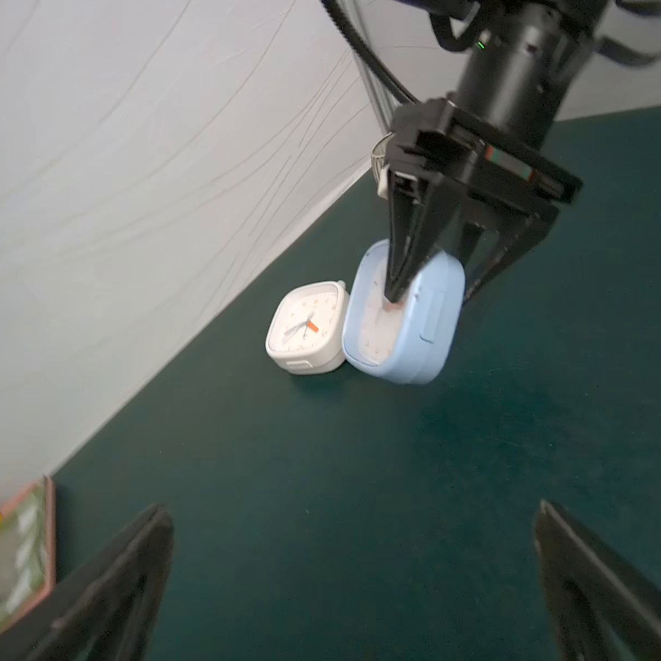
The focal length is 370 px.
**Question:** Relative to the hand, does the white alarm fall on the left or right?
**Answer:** left

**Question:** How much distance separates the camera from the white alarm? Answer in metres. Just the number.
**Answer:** 0.361

